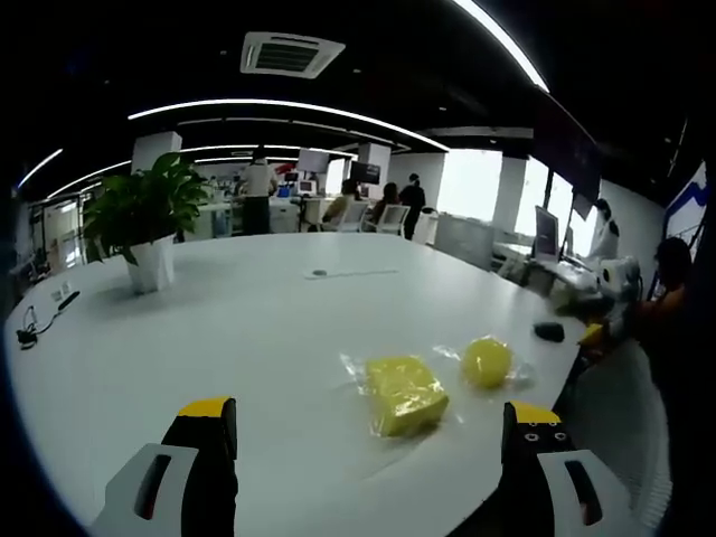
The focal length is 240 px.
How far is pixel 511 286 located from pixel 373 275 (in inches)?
21.18

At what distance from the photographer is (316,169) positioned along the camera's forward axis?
302.5 cm

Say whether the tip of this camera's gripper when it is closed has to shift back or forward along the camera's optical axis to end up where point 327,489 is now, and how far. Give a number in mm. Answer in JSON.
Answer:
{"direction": "forward", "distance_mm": 28}

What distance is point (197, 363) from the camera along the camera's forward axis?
256 millimetres

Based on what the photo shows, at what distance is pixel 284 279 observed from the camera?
22.38 inches

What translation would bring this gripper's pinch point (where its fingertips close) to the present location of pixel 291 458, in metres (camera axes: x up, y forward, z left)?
(-0.108, 0.052, 0.073)

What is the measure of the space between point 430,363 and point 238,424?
0.277 meters

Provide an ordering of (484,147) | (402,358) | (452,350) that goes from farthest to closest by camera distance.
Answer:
(484,147), (452,350), (402,358)

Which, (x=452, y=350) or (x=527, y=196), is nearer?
(x=452, y=350)

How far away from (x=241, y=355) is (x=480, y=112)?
14.932 feet

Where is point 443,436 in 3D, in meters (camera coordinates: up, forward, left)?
(-0.162, 0.219, -0.082)

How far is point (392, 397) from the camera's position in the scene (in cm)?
22.4

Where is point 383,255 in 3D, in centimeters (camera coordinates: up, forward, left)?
(13.8, 89.7, -5.0)

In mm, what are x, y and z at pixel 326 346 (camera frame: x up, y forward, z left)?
(-83, 352, 67)

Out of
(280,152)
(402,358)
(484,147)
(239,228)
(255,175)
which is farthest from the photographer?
(280,152)

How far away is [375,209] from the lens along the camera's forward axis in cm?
303.0

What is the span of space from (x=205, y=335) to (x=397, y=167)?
6896mm

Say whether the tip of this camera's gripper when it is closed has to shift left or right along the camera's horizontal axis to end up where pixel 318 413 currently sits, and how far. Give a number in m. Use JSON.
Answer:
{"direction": "left", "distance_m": 0.055}

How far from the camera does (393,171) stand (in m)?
6.223

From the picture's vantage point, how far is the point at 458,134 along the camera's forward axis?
376.8 centimetres

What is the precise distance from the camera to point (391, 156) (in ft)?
20.192

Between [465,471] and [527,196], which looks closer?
[465,471]

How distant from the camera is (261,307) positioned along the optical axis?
42.6cm

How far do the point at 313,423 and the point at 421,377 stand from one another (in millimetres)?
131

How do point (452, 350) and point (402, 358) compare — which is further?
point (452, 350)

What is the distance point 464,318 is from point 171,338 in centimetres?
58.1

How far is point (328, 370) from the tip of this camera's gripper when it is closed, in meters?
0.194
